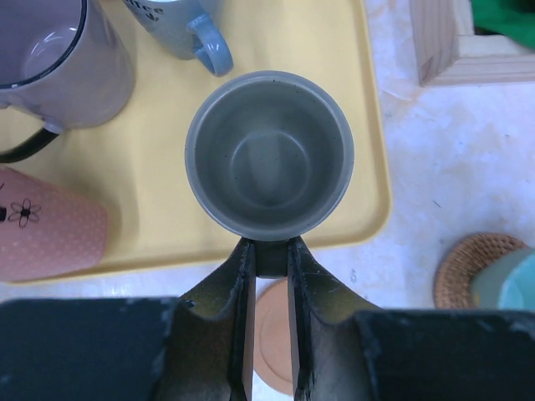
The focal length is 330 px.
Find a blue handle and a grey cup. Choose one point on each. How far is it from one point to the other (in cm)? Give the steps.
Blue handle: pixel (215, 48), depth ≈ 19.1 cm
Grey cup: pixel (267, 154), depth ≈ 15.2 cm
Offset across the image ≈ 7.5 cm
Depth offset = 19.1 − 15.2 = 3.9 cm
Straight-line distance = √(offset across the image² + depth offset²) = √(7.5² + 3.9²) = 8.5 cm
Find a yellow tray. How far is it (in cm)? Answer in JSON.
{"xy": [150, 192], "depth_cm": 24.9}
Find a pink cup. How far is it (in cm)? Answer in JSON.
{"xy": [46, 234], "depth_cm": 18.1}
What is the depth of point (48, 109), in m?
0.196
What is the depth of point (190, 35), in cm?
20.6
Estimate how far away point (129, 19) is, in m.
0.258
